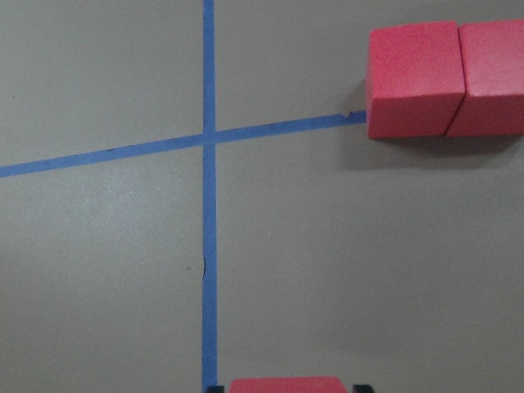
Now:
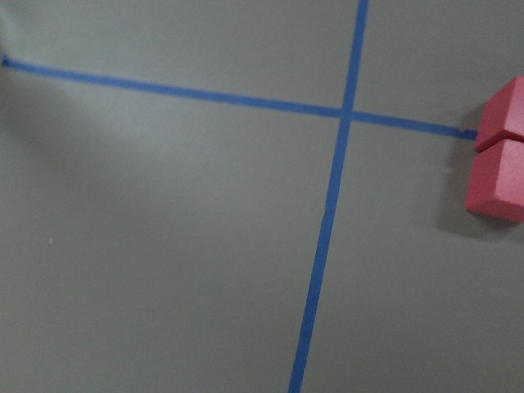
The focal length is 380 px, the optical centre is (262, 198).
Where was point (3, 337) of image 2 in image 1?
out of view
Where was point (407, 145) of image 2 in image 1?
[286, 153]
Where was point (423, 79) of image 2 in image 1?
[288, 72]
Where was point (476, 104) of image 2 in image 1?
[356, 81]
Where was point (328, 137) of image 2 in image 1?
[193, 170]
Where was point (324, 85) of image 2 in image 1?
[177, 113]
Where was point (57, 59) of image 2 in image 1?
out of view
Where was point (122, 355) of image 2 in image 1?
out of view
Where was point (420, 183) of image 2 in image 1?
[313, 194]
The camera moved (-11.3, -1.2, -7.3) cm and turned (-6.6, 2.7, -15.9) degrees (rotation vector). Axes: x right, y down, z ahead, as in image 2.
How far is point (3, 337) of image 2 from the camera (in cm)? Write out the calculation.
Same point in image 1: out of view, so can't triangulate
Depth ≈ 34.0 cm
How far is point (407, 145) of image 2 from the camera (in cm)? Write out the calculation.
Same point in image 1: (286, 153)
Lens distortion: small
With the camera's turn undone = (286, 153) rotated by (6.6, -2.7, 15.9) degrees = (286, 115)
Shift in x = 286 − 407 = -121 px
Pixels from centre = 286 − 262 = 24 px
Depth = (focal length × move right − pixels from centre × move ahead) / shift = (380 × (-11.3) − 24 × (-7.3)) / (-121) = (-4294 − (-175.2)) / (-121) = -4118.8 / (-121) = 34.0 cm
